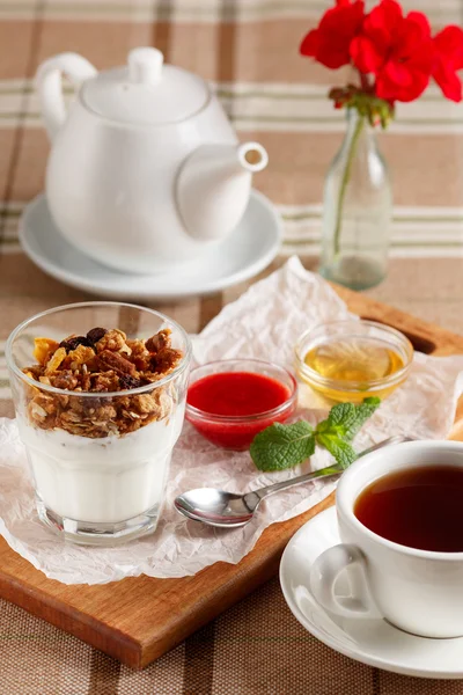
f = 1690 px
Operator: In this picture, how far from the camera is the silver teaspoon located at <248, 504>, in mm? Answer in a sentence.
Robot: The range from the camera to the silver teaspoon located at <248, 504> is 755 millimetres.
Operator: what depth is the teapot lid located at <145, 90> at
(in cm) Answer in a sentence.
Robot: The distance from the camera to the teapot lid located at <145, 90> is 91.2 centimetres.
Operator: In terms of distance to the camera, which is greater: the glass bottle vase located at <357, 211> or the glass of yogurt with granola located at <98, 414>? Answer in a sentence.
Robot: In this photo, of the glass bottle vase located at <357, 211> and the glass of yogurt with granola located at <98, 414>, the more distant one is the glass bottle vase.
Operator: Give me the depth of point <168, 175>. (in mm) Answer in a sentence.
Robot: Along the camera's viewing axis, point <168, 175> is 911 millimetres out.
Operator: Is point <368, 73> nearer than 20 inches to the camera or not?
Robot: no
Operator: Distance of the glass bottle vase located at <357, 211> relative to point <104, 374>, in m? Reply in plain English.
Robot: Straight-line distance, point <104, 374> to the glass bottle vase located at <357, 211>: 0.292 metres.
